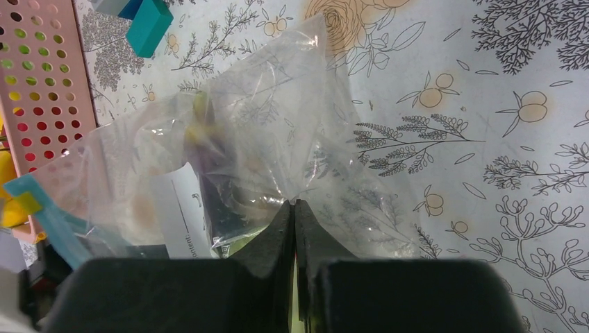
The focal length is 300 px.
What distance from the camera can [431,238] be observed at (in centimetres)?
18.2

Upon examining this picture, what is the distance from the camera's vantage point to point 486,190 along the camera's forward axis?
0.162 meters

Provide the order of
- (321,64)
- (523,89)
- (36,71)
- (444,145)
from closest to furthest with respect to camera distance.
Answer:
1. (523,89)
2. (444,145)
3. (321,64)
4. (36,71)

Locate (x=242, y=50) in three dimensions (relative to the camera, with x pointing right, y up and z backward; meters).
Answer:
(-0.041, 0.090, -0.226)

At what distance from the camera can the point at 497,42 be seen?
147mm

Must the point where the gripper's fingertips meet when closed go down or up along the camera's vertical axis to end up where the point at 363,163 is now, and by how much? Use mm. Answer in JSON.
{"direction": "up", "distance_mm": 23}

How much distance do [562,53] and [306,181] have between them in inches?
6.00

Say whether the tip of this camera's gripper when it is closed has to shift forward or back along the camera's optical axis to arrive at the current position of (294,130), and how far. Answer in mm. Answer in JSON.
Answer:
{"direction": "forward", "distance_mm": 60}

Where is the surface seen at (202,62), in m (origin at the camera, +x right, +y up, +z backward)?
(-0.079, 0.090, -0.249)

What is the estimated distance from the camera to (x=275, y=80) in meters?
0.211

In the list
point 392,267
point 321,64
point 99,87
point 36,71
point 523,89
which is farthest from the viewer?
point 99,87

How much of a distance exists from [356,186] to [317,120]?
0.168ft

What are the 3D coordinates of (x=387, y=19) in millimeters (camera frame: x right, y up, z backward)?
(52, 86, -171)

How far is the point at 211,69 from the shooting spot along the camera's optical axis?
0.806ft

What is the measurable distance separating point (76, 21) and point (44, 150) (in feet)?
0.483

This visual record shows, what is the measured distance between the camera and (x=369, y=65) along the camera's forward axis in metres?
0.181

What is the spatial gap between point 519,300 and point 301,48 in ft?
0.649

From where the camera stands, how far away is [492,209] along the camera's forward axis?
0.533 feet

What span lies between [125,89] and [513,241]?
35.5 centimetres

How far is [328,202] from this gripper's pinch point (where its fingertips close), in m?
0.068

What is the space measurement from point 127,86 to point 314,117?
0.222 metres

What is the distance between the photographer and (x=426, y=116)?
170mm

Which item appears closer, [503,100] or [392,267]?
[392,267]

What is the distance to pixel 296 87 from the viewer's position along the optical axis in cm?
20.5

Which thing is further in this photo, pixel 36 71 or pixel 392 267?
pixel 36 71

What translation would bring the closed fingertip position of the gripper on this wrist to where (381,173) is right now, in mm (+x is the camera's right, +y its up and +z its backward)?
(54, 16, -41)

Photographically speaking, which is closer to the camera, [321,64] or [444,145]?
[444,145]
